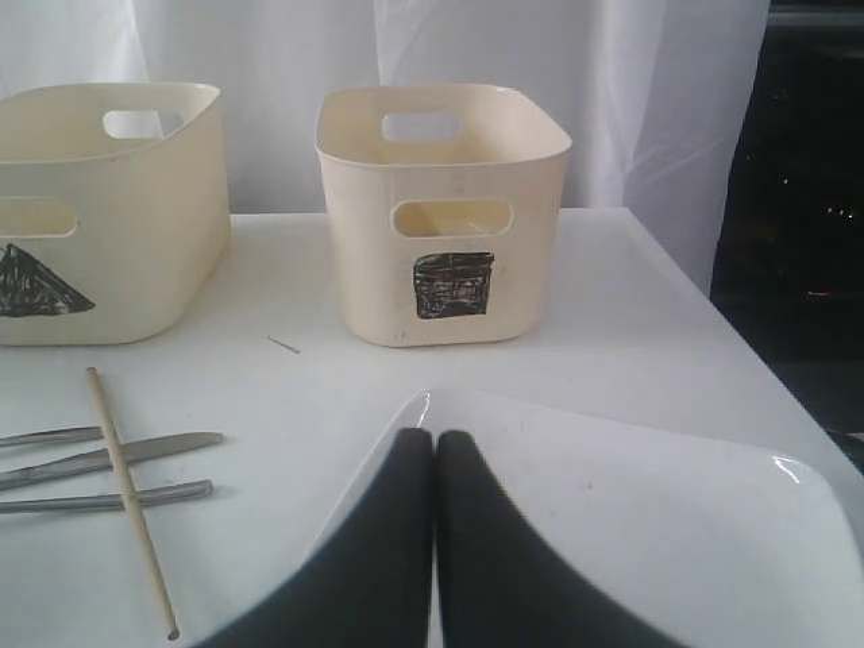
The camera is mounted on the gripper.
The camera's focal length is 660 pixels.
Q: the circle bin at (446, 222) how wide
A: Probably around 14.3 cm.
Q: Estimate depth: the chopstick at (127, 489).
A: That's 34.6 cm.
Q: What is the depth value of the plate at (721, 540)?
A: Roughly 31.8 cm.
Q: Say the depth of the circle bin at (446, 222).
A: Depth: 62.9 cm.
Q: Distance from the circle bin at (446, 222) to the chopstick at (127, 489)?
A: Around 37.3 cm.
